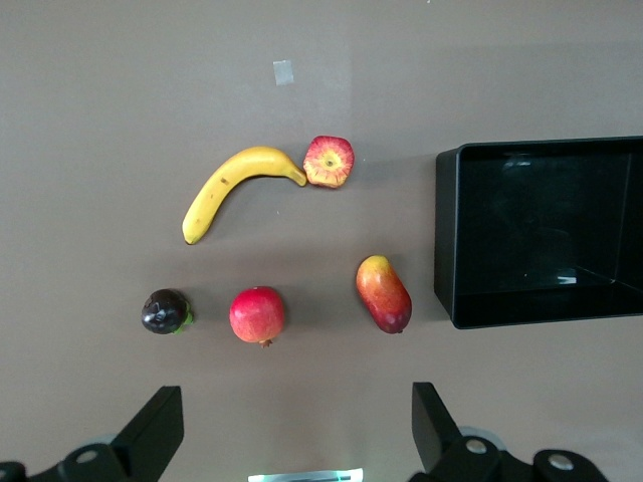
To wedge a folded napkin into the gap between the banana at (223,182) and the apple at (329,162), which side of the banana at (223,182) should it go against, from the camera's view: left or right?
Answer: Right.
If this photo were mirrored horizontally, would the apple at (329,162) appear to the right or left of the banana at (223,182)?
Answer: Left.
